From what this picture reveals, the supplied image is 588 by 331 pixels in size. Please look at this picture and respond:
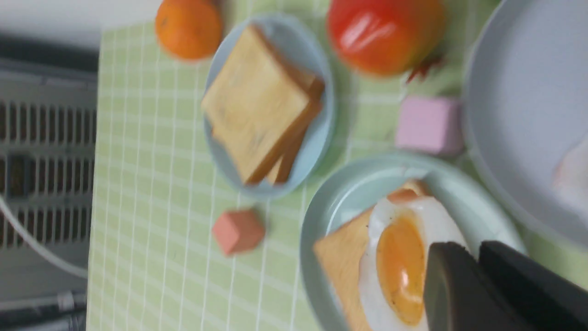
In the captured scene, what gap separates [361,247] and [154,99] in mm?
395

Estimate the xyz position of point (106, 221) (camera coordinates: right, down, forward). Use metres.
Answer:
(-0.330, 0.082, 0.704)

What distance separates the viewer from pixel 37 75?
886 millimetres

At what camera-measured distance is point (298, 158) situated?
1.297 feet

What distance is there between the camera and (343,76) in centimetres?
36.3

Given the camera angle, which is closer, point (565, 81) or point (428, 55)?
point (565, 81)

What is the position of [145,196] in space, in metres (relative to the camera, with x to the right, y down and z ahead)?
(-0.229, 0.035, 0.609)

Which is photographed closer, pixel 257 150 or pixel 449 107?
pixel 449 107

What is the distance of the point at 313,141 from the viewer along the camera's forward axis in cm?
38.2

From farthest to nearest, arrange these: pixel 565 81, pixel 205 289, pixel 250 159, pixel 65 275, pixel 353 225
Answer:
pixel 65 275 > pixel 205 289 > pixel 250 159 > pixel 353 225 > pixel 565 81

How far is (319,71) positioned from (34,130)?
31.44 inches

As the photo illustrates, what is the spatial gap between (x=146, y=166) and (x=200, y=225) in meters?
0.154

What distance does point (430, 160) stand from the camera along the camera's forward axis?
11.46 inches

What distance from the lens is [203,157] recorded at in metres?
0.506

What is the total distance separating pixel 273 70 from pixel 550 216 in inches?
9.51

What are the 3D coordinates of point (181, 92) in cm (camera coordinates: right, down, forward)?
(-15.7, -10.4, 53.9)

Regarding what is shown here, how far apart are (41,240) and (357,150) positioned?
2.920 feet

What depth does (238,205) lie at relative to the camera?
46.3 centimetres

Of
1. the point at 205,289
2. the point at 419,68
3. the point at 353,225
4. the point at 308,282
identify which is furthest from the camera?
the point at 205,289

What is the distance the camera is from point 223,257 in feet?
1.587

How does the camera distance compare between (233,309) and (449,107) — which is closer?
(449,107)

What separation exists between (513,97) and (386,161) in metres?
0.097

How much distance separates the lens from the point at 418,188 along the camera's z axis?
293 mm
